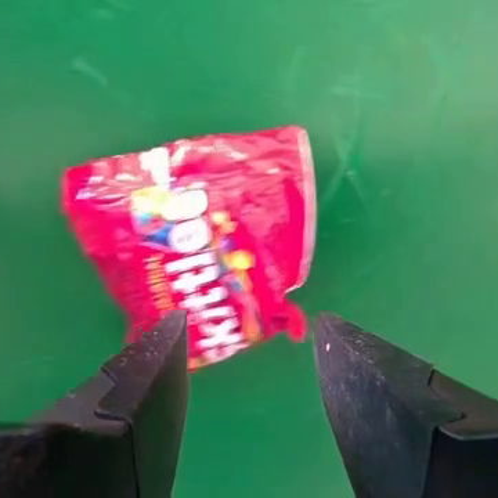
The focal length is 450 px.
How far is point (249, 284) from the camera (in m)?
0.132
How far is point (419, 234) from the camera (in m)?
0.148
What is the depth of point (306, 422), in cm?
17.4
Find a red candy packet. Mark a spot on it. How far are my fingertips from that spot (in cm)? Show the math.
Where the fingertips would meet: at (254, 332), depth ≈ 11.0 cm
Red candy packet: at (191, 212), depth ≈ 12.7 cm
Forward = object depth - fingertip depth = 12.7 - 11.0 = 1.7 cm
Right of the fingertips ≈ -1.6 cm
Down from the fingertips ≈ -3.1 cm
Total distance = sqrt(forward^2 + right^2 + down^2) = sqrt(1.7^2 + (-1.6)^2 + (-3.1)^2) = 3.9 cm
